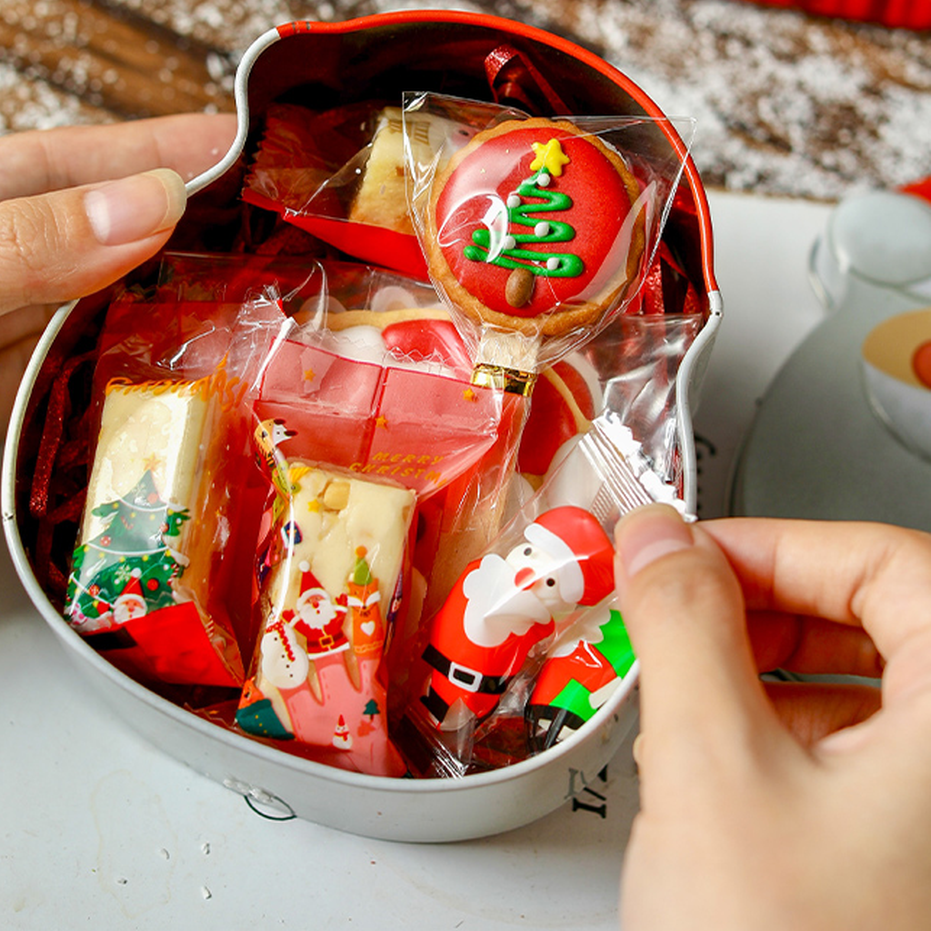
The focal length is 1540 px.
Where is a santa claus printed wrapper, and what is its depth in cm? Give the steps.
Location: (533, 618)
Edges: (452, 775), (629, 436)
Size in pixels = √((629 − 452)² + (775 − 436)²) = 382 px
Actual size ≈ 7.4 cm
Distance from the camera = focal length × actual size ÷ size in pixels = 1540 × 7.4 ÷ 382 = 29.8 cm
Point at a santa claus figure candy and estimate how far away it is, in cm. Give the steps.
Location: (511, 611)
Edges: (427, 710), (595, 519)
Size in pixels = √((595 − 427)² + (710 − 519)²) = 254 px
Actual size ≈ 4.9 cm
Distance from the camera = focal length × actual size ÷ size in pixels = 1540 × 4.9 ÷ 254 = 29.7 cm
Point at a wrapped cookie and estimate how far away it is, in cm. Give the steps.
Location: (537, 229)
Edges: (459, 327), (627, 119)
Size in pixels = √((627 − 459)² + (327 − 119)²) = 267 px
Actual size ≈ 5.4 cm
Distance from the camera = focal length × actual size ÷ size in pixels = 1540 × 5.4 ÷ 267 = 31.1 cm
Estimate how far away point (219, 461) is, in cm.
31.0
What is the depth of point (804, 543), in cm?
28.2
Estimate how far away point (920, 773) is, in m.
0.245
